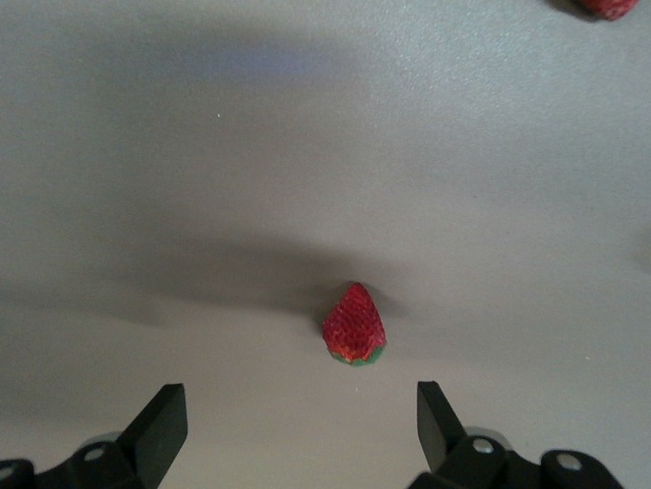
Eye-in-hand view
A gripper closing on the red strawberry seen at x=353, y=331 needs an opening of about twenty-eight millimetres.
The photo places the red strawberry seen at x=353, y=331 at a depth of one hundred eighty-seven millimetres.
